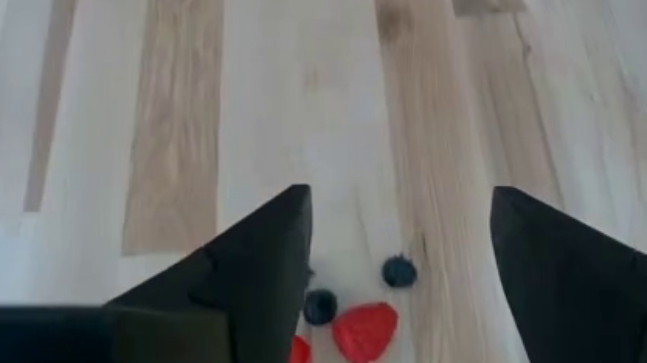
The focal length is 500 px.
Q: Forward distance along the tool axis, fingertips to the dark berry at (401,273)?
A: Approximately 83 millimeters
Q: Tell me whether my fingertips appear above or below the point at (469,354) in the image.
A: Above
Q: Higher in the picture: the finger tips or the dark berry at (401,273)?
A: The finger tips
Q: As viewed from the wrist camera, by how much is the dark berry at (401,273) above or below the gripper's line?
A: Down by 82 millimeters
